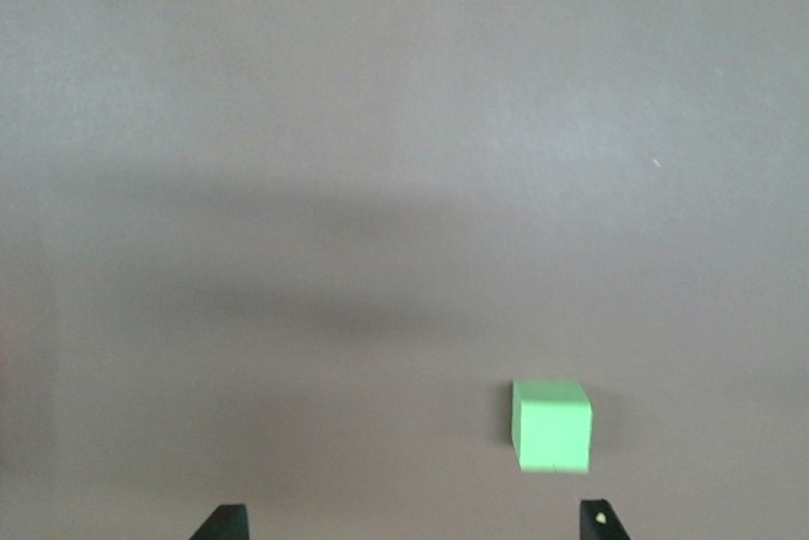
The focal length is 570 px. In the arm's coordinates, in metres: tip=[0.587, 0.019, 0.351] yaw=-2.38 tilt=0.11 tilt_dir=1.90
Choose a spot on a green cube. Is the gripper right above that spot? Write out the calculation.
Green cube: pixel (552, 421)
Where the gripper would land: (456, 284)
Offset right in the picture ~ 0.082 m
Offset up in the picture ~ -0.107 m
Picture right, in the arm's axes = (cos(yaw), sin(yaw)) = (cos(-2.38), sin(-2.38)) = (-0.724, -0.690)
Picture up, in the arm's axes = (-sin(yaw), cos(yaw)) = (0.690, -0.724)
Move = offset right * picture right + offset up * picture up = 0.082 * (-0.724, -0.690) + (-0.107) * (0.690, -0.724) = (-0.133, 0.021) m
Goal = tip + move = (0.587, 0.019) + (-0.133, 0.021) = (0.454, 0.040) m
Length of the move = sqrt((-0.133)**2 + 0.021**2) = 0.135 m
Lined up (within 0.02 m)? 0.135 >= 0.02, so no
